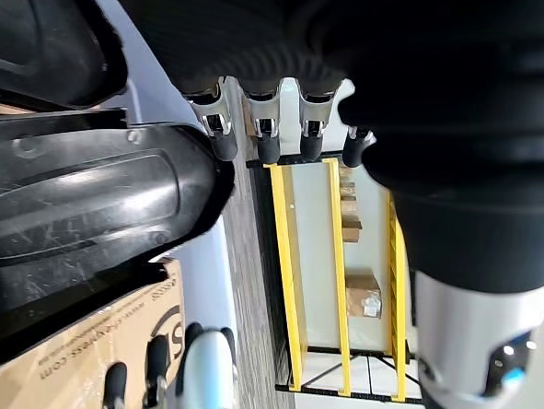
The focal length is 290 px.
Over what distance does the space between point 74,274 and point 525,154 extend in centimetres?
26.7

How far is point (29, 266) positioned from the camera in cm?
19.8

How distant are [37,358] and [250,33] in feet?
0.78

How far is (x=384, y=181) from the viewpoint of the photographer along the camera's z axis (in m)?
0.07

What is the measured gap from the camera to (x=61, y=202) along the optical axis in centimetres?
21.7

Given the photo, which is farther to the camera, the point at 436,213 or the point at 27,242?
the point at 27,242

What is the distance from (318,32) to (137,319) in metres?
0.29

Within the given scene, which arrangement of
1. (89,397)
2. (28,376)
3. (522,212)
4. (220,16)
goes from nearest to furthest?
1. (522,212)
2. (220,16)
3. (28,376)
4. (89,397)

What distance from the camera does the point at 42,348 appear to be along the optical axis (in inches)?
7.58

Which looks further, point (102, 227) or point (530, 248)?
point (102, 227)

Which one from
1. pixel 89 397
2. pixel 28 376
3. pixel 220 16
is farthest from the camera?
pixel 89 397

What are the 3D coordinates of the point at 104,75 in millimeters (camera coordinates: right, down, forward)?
(-167, -128, 304)

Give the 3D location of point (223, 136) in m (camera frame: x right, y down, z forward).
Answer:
(-0.027, -0.037, 0.164)

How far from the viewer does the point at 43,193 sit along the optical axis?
208 millimetres

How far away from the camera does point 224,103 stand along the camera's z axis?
14.5 centimetres

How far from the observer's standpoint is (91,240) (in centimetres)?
23.4

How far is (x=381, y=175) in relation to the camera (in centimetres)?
7.4

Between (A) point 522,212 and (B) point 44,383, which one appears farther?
(B) point 44,383

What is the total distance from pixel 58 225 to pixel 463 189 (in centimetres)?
25.0

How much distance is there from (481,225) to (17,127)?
0.25 m

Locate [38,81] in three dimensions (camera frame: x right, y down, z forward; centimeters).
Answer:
(-18.4, -9.6, 24.0)

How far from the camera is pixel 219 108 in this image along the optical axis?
0.14m

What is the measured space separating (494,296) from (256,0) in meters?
0.09
